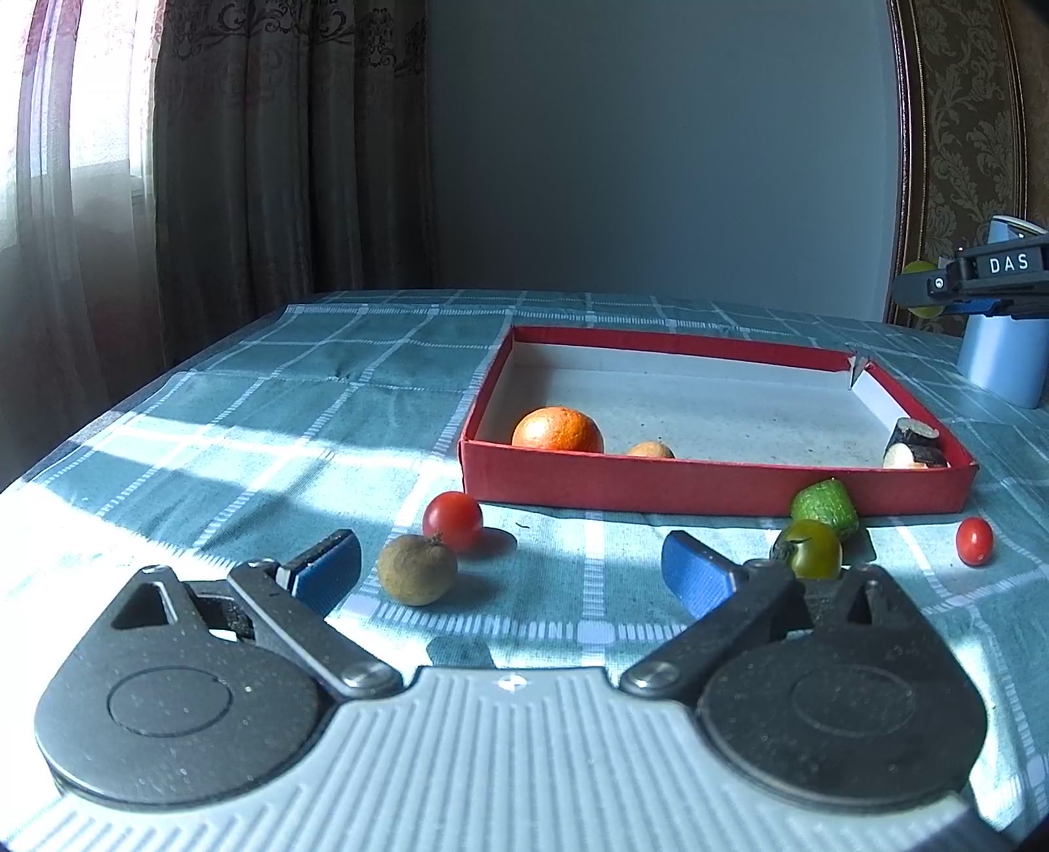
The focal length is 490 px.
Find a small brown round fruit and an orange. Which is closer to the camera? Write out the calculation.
Small brown round fruit: pixel (417, 569), depth ≈ 16.9 cm
Orange: pixel (555, 427), depth ≈ 22.7 cm
Compare the depths: 16.9 < 22.7
Closer to the camera: small brown round fruit
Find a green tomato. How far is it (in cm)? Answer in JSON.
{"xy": [806, 545], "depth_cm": 16.3}
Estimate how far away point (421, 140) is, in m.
1.179
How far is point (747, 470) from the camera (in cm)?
20.6
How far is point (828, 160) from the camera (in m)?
0.858
